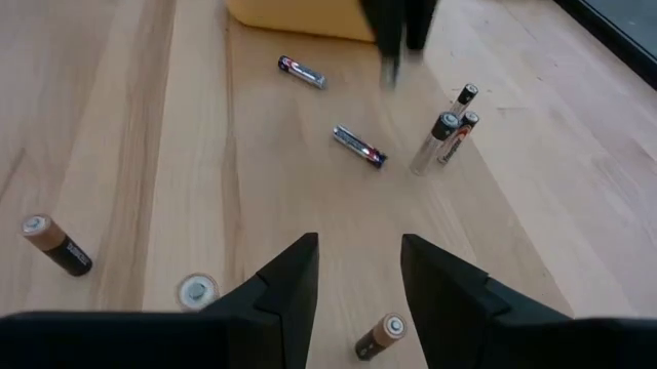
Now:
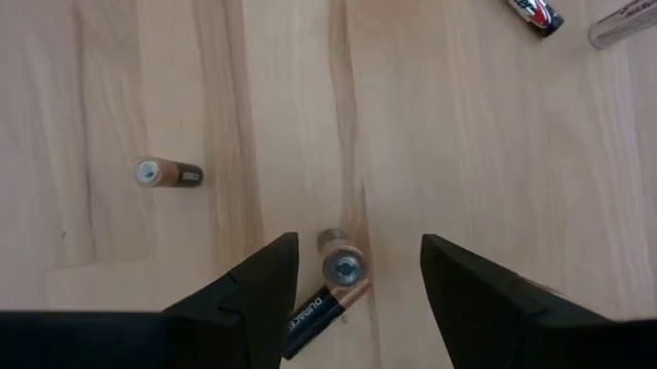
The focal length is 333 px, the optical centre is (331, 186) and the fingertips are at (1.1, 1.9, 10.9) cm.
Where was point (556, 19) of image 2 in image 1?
[382, 156]
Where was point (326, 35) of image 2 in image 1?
[220, 166]
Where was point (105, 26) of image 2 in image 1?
[42, 157]
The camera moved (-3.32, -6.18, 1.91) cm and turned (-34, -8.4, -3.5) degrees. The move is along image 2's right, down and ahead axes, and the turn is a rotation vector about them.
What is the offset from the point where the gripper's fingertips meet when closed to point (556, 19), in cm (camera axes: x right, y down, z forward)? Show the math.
In image 1: (382, 156)
Lens distortion: small
Without the rotation = (382, 156) rotated by (34, 8.4, 3.5) degrees = (468, -86)
Disparity in y = -86 - 19 = -105 px
Pixels from centre = -86 - 186 = -272 px
Depth = (focal length * move down - pixels from centre * move ahead) / disparity = (333 * (-6.18) - (-272) * 1.91) / (-105) = (-2057.94 - (-519.52)) / (-105) = -1538.42 / (-105) = 14.7 cm
Right of the camera ~ 10.1 cm
Down from the camera ~ -7.5 cm
From the fingertips = (right, down, depth) - fingertips = (10.1, -7.5, 14.7) - (1.1, 1.9, 10.9) = (9.0, -9.4, 3.8) cm
Between the fingers? no
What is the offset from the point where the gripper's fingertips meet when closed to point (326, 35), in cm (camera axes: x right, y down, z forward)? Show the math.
In image 1: (220, 166)
Lens distortion: small
Without the rotation = (220, 166) rotated by (34, 8.4, 3.5) degrees = (261, -70)
Disparity in y = -70 - 35 = -105 px
Pixels from centre = -70 - 186 = -256 px
Depth = (focal length * move down - pixels from centre * move ahead) / disparity = (333 * (-6.18) - (-256) * 1.91) / (-105) = (-2057.94 - (-488.96)) / (-105) = -1568.98 / (-105) = 14.9 cm
Right of the camera = (x - centre x) * depth / focal length = (326 - 331) * 14.9 / 333 = -0.2 cm
Down from the camera = (y - centre y) * depth / focal length = (35 - 186) * 14.9 / 333 = -6.8 cm
From the fingertips = (right, down, depth) - fingertips = (-0.2, -6.8, 14.9) - (1.1, 1.9, 10.9) = (-1.3, -8.7, 4.0) cm
Between the fingers? no
